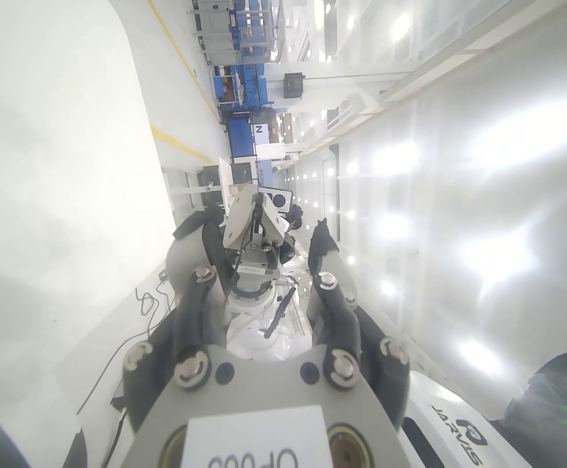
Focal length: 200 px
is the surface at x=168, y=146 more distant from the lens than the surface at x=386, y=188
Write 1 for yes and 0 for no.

0

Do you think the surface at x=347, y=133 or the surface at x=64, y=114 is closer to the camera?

The surface at x=64, y=114.

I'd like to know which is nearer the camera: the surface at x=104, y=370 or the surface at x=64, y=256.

The surface at x=64, y=256.

